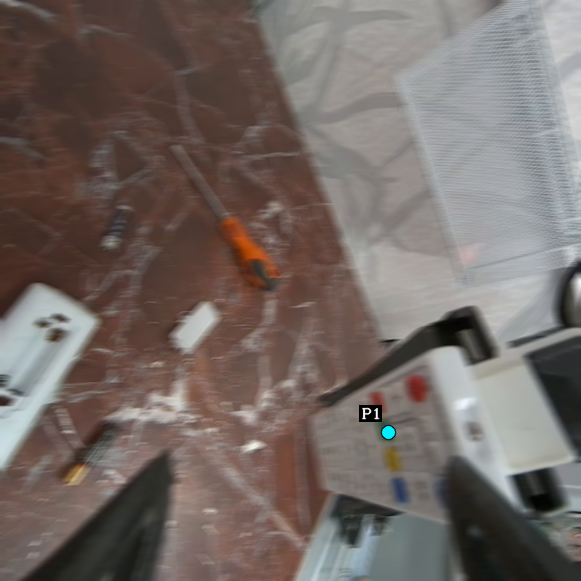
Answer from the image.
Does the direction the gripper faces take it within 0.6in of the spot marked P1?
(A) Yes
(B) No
B
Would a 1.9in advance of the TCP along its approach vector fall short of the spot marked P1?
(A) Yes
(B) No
B
